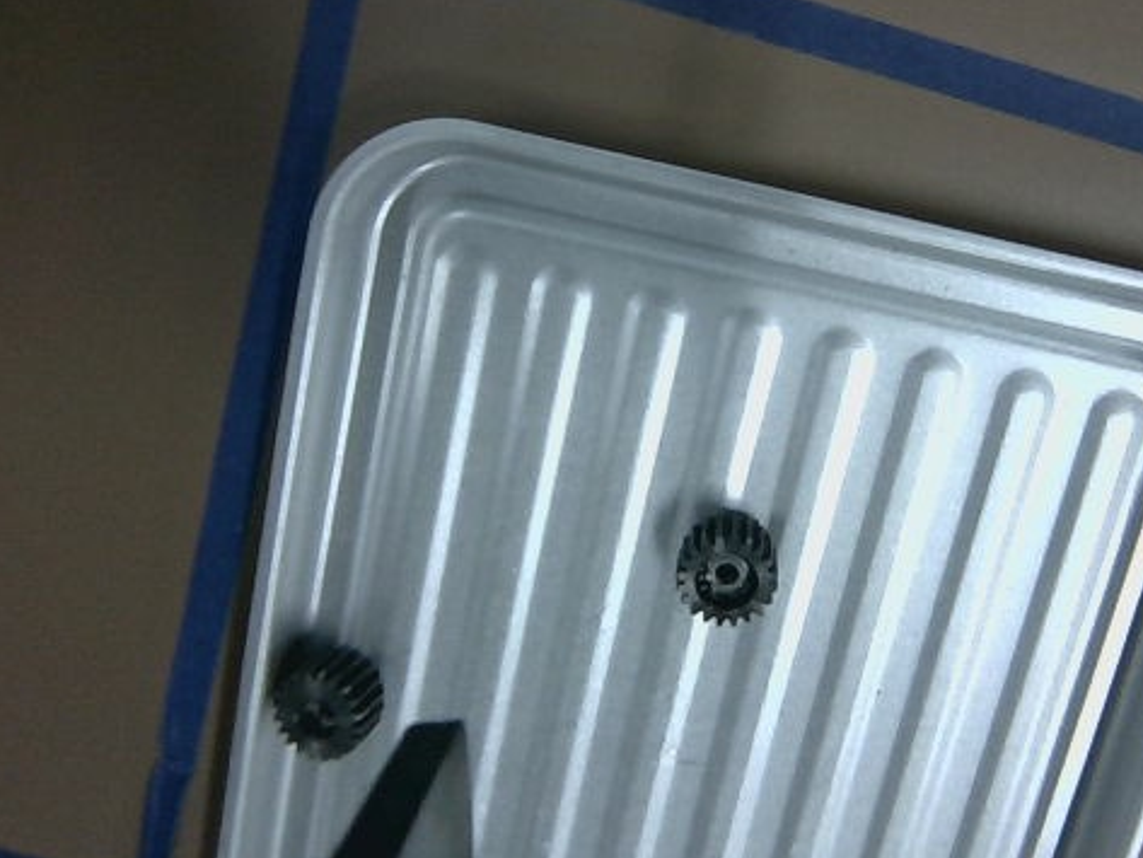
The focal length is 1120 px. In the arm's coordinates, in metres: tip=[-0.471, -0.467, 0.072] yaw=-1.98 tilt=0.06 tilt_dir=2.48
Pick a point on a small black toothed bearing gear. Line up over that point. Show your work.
Small black toothed bearing gear: pixel (728, 578)
Where the gripper would land: (782, 548)
Offset right in the image ≈ -0.012 m
Offset up in the image ≈ -0.006 m
Image right, in the arm's axes = (cos(yaw), sin(yaw)) = (cos(-1.98), sin(-1.98)) = (-0.398, -0.917)
Image up, in the arm's axes = (-sin(yaw), cos(yaw)) = (0.917, -0.398)
Move = offset right · image right + offset up · image up = -0.012 · (-0.398, -0.917) + (-0.006) · (0.917, -0.398) = (-0.001, 0.013) m
Target = tip + move = (-0.471, -0.467) + (-0.001, 0.013) = (-0.472, -0.454) m
Length of the move = √((-0.001)² + 0.013²) = 0.013 m
Lined up before the move (within 0.02 m)? 0.013 < 0.02, so yes
